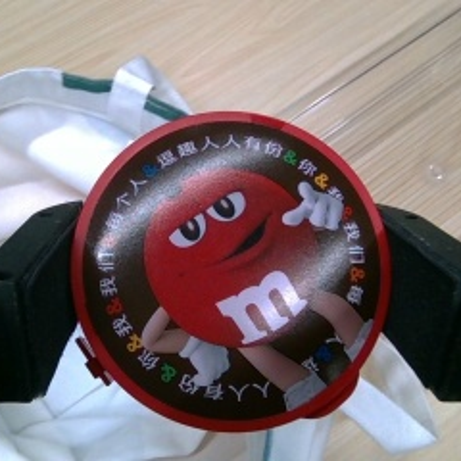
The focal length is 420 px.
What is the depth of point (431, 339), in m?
0.076
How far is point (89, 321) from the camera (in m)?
0.080
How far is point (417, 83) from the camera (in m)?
0.346
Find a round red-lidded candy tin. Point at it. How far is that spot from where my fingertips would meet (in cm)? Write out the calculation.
Where the fingertips would meet: at (233, 238), depth ≈ 11.2 cm
Round red-lidded candy tin: at (231, 275), depth ≈ 8.1 cm
Forward = object depth - fingertip depth = 8.1 - 11.2 = -3.1 cm
Right of the fingertips ≈ -0.3 cm
Down from the fingertips ≈ 0.7 cm
Straight-line distance = √(forward² + right² + down²) = √((-3.1)² + (-0.3)² + 0.7²) = 3.2 cm
